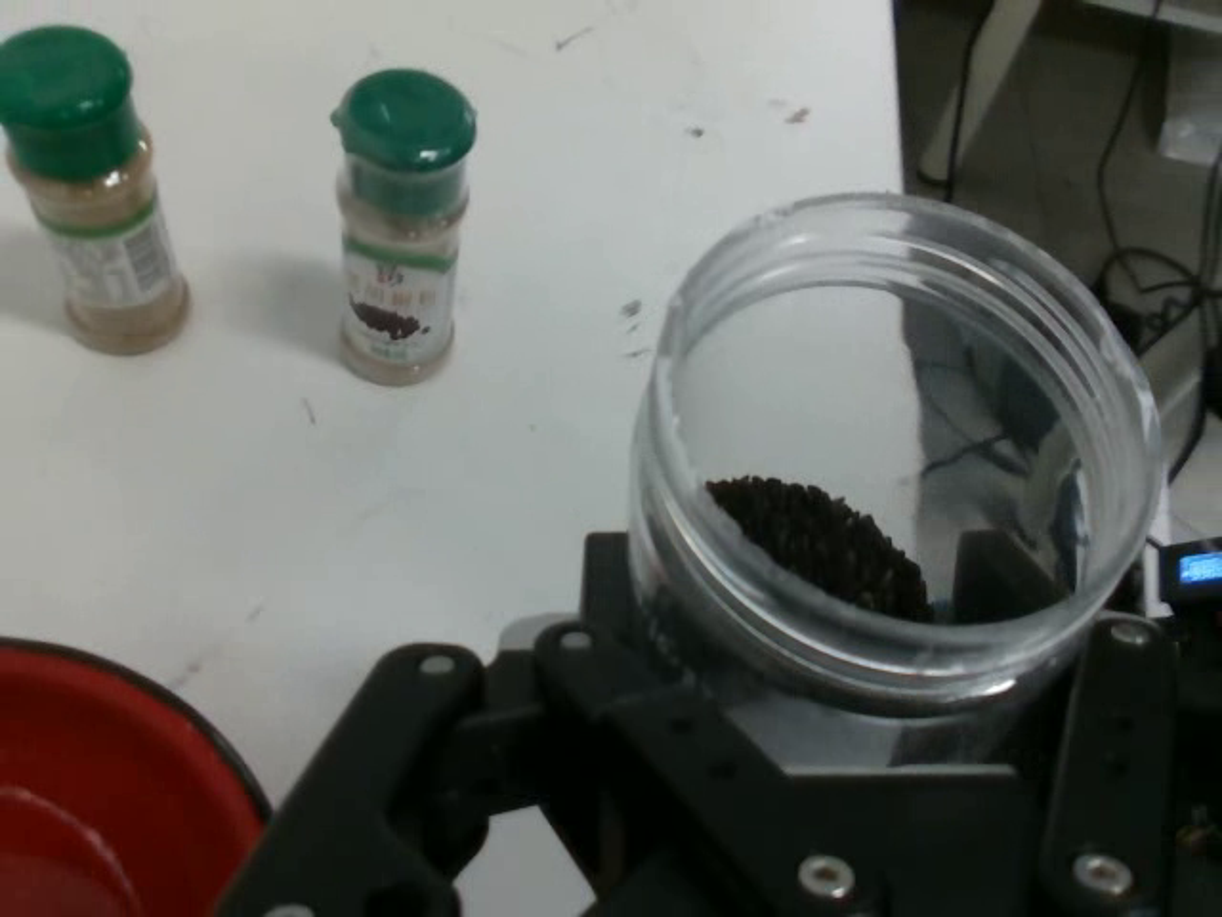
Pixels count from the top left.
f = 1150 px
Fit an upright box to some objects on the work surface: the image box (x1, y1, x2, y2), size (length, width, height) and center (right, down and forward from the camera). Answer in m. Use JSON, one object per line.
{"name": "spice bottle", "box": [332, 69, 475, 386], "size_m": [0.036, 0.035, 0.104], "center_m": [-0.063, -0.064, 0.354]}

